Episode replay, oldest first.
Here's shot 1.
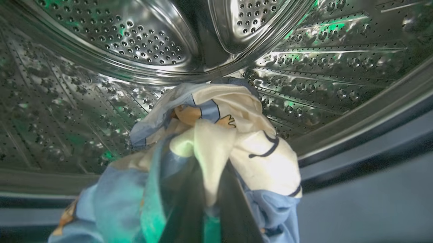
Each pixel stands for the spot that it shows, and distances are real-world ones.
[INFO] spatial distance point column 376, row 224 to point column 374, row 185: 0.03 m.
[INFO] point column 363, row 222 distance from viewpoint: 0.11 m.
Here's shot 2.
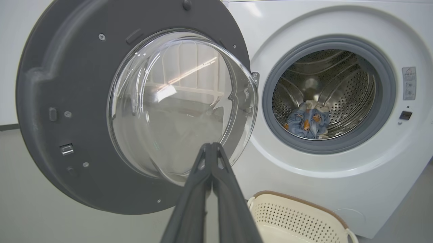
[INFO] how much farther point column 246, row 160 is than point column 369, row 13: 0.24 m.
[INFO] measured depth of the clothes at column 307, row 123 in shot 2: 0.57 m.
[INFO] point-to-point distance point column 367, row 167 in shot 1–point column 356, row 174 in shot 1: 0.01 m.
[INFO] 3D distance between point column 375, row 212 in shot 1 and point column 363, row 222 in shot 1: 0.01 m.
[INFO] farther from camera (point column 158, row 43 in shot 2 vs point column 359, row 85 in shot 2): Point column 359, row 85 in shot 2.
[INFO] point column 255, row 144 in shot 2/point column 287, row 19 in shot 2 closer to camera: Point column 287, row 19 in shot 2.
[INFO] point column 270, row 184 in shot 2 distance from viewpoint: 0.56 m.
